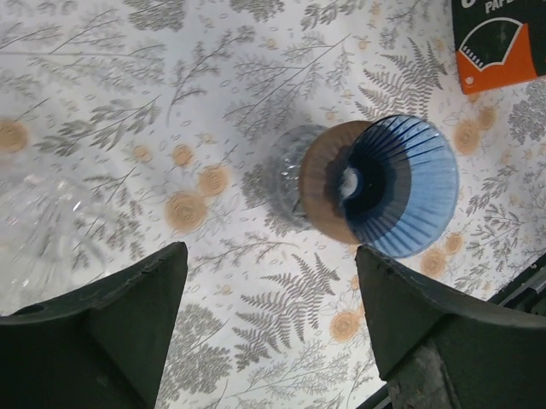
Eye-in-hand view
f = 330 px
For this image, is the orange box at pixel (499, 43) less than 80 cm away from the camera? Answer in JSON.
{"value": true}
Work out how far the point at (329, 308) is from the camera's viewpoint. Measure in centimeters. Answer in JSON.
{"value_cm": 39.9}
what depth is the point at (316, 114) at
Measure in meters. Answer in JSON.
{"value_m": 0.363}
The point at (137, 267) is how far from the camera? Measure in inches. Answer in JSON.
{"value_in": 4.3}
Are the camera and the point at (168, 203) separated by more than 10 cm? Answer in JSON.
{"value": true}
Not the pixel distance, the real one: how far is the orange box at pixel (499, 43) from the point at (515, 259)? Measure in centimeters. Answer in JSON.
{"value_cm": 31.2}
